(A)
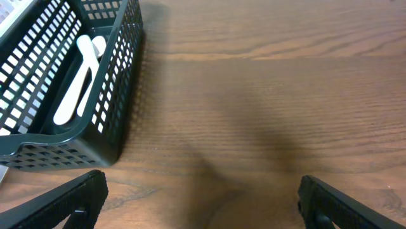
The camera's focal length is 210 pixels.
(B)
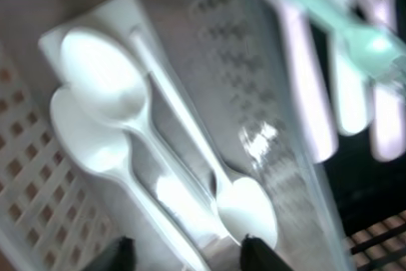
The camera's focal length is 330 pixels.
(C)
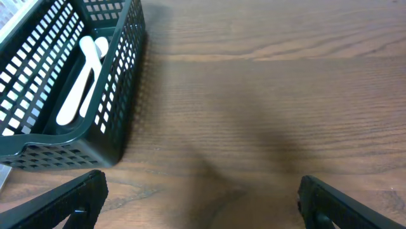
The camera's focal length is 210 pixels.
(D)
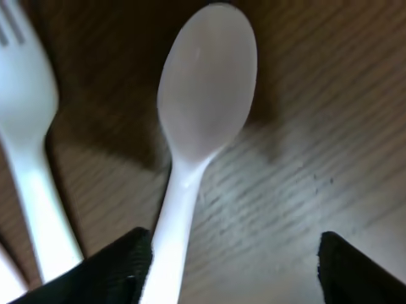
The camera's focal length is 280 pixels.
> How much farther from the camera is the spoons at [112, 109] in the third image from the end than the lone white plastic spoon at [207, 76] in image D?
84 mm
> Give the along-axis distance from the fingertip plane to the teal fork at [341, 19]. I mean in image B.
about 121 mm
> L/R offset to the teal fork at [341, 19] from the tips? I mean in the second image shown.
right 89 mm
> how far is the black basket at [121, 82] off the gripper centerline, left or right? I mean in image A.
left 89 mm
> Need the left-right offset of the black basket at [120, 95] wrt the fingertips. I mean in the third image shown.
left 86 mm
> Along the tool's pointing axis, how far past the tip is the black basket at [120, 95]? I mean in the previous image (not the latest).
about 133 mm
